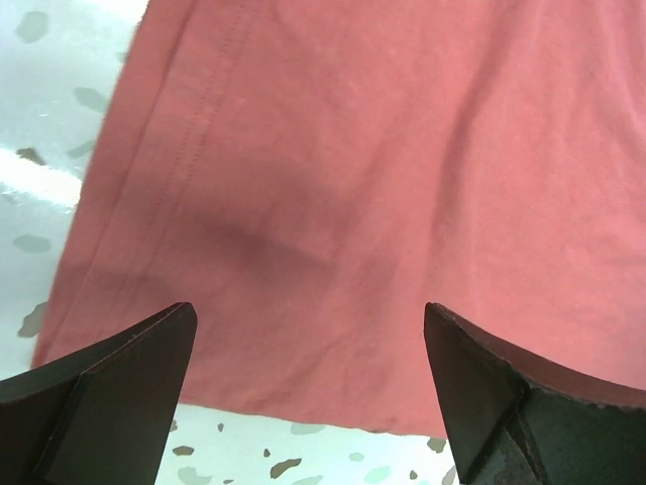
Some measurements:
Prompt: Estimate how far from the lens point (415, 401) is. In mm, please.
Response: 248 mm

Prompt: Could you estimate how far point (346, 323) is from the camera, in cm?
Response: 21 cm

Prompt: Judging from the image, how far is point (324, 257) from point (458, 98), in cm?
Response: 10 cm

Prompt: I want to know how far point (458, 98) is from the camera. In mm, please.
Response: 192 mm

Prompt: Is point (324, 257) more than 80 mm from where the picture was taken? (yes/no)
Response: yes

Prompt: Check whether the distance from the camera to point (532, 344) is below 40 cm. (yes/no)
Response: yes

